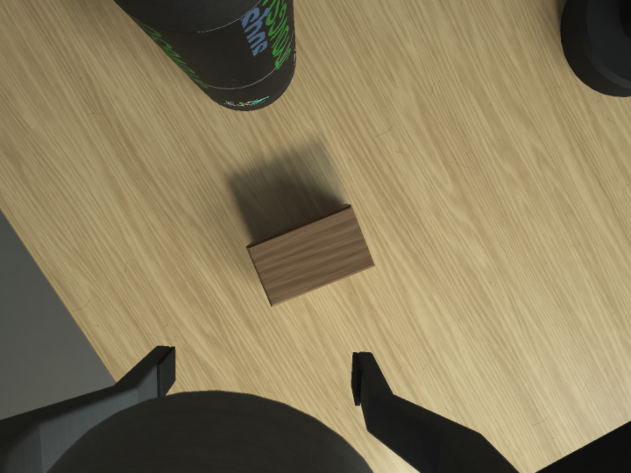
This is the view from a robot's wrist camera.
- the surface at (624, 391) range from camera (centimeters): 29
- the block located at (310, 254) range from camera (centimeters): 24
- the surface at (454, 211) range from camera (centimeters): 27
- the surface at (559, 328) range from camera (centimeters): 28
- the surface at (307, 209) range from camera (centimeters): 27
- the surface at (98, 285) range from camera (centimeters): 27
